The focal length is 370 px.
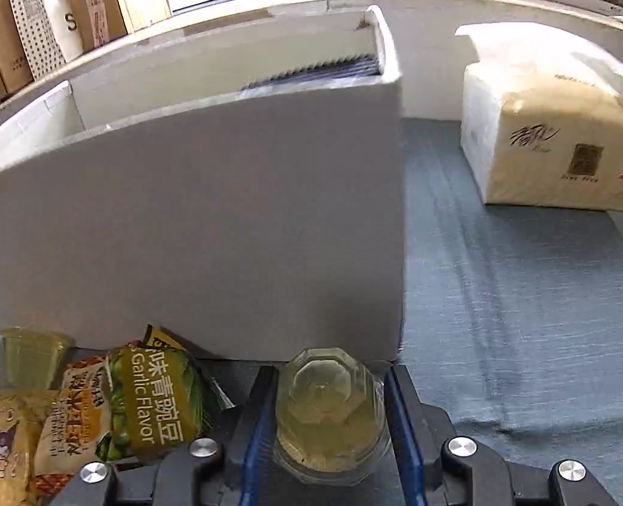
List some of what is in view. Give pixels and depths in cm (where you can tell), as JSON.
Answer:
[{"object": "clear plastic jelly cup", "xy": [327, 423]}, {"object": "white cardboard box", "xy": [216, 209], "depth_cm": 10.7}]

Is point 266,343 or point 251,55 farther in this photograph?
point 251,55

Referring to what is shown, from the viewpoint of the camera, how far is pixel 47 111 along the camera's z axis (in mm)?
256

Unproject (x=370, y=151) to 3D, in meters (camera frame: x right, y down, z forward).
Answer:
(0.014, -0.025, 0.090)

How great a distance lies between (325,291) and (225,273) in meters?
0.035

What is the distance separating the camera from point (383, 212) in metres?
0.102

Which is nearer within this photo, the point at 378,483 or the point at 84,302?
the point at 378,483

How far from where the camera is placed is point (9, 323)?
0.184m

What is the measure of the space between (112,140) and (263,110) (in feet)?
0.150

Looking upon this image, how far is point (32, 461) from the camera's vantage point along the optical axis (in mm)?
121

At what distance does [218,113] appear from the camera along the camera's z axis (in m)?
0.086

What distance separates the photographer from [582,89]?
0.174m

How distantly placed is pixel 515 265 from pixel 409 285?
0.064 metres

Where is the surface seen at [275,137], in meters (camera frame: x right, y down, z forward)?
(-0.009, -0.029, 0.090)

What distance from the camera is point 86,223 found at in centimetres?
11.5

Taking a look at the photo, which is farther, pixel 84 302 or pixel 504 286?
pixel 504 286

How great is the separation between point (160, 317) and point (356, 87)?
121mm

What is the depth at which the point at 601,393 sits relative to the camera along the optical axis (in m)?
0.121
